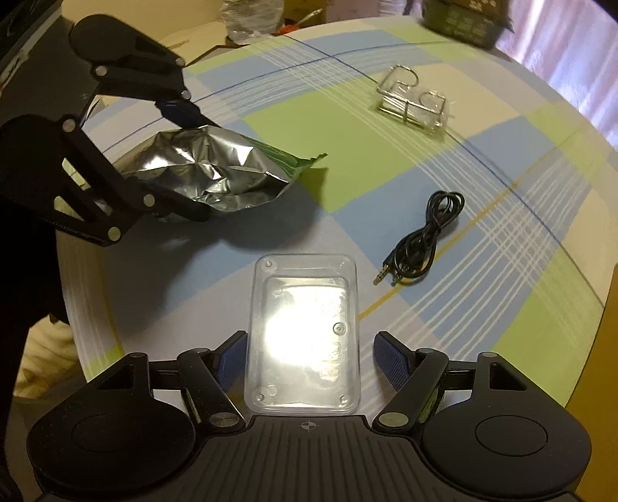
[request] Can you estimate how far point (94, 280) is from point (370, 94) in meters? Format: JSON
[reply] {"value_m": 0.310}
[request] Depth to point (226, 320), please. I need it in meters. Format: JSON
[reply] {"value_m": 0.158}
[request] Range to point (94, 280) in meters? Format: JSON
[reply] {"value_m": 0.172}
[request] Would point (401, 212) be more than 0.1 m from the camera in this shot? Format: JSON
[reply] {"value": true}
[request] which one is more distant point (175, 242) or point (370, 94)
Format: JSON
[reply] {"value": "point (370, 94)"}
